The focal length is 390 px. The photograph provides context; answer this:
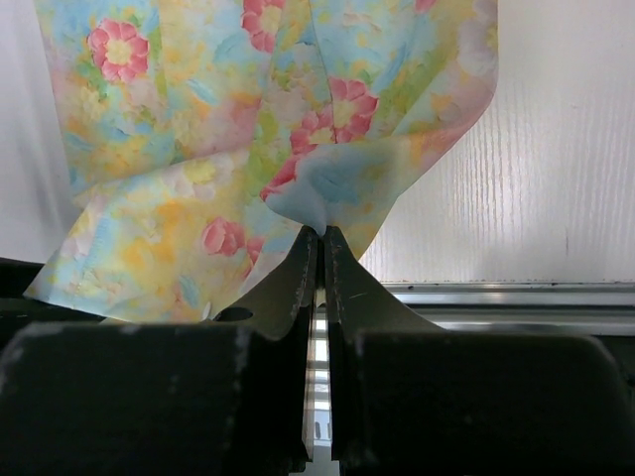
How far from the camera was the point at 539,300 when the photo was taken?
0.30 metres

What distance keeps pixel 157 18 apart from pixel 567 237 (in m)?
0.35

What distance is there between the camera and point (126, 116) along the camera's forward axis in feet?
1.09

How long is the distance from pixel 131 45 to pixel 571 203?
1.189 feet

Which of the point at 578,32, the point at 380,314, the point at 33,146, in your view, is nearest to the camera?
the point at 380,314

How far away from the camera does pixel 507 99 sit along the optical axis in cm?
28.4

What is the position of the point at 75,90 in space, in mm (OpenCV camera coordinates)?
(-210, -128, 340)

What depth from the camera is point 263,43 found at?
0.922 feet

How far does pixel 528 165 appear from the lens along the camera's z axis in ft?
0.94

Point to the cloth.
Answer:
(320,226)

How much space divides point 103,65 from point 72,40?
38 millimetres

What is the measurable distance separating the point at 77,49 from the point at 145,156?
0.11 m

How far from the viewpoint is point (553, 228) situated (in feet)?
0.95

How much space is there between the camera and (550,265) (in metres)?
0.29

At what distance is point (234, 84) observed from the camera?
0.968 ft

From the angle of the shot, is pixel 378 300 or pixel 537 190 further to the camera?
pixel 537 190

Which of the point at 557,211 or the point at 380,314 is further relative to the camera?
the point at 557,211

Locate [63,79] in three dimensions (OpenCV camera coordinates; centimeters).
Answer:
(-22.1, -13.7, 34.1)
